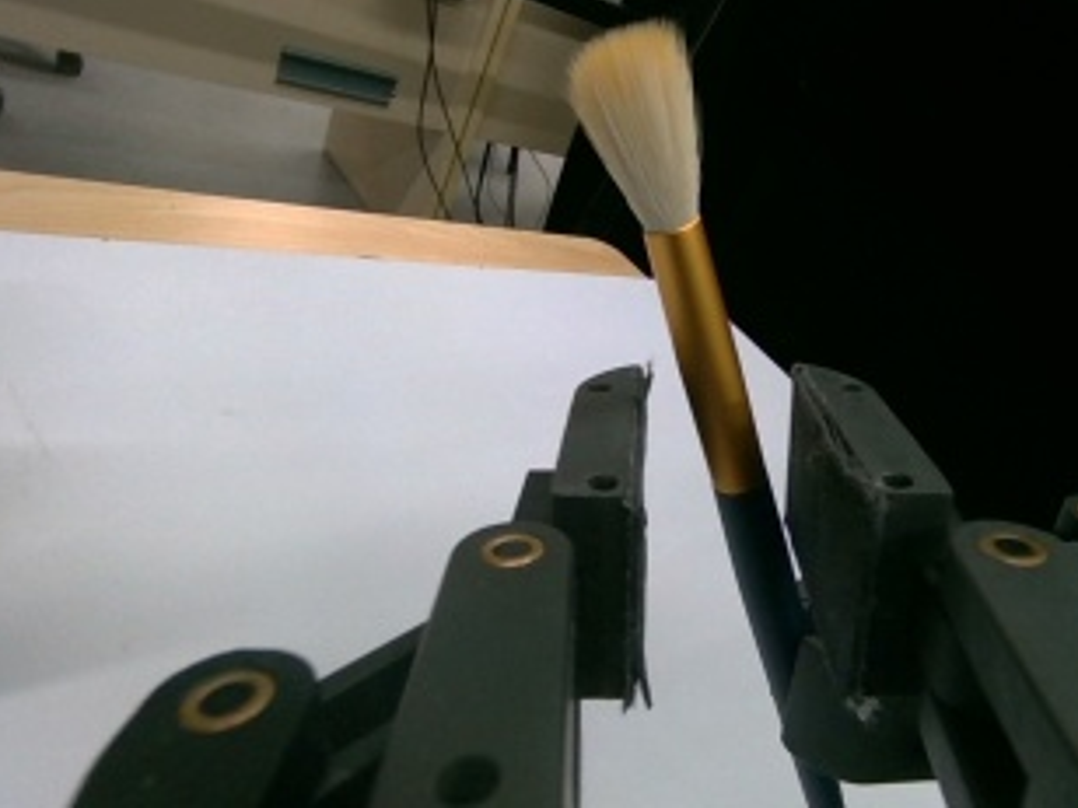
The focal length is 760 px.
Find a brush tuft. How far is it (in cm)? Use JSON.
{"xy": [631, 103], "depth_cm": 7.3}
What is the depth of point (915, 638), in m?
0.080
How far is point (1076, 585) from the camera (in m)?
0.065
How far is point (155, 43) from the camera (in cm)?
118.7
